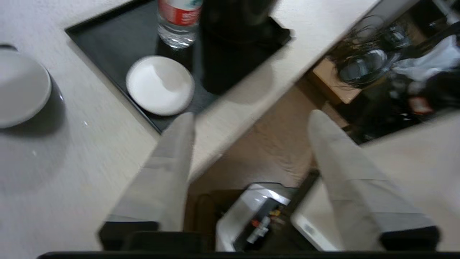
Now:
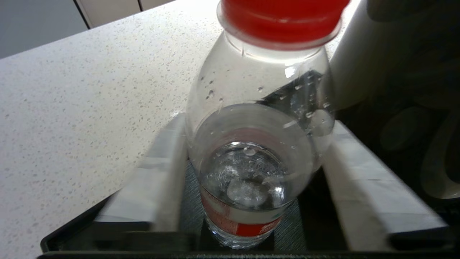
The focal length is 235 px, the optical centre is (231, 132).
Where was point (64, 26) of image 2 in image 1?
out of view
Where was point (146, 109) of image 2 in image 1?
out of view
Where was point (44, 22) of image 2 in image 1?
out of view
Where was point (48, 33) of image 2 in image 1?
out of view
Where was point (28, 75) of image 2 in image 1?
out of view
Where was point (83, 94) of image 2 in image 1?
out of view
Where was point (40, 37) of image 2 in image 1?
out of view
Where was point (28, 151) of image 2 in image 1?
out of view
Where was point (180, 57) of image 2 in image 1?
out of view
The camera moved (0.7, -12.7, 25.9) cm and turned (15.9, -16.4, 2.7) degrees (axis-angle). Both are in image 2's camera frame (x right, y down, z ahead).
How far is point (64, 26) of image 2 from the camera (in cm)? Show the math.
In image 1: out of view, so can't triangulate
Depth ≈ 135.3 cm
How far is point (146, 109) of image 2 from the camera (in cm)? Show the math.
In image 1: out of view, so can't triangulate
Depth ≈ 31.8 cm
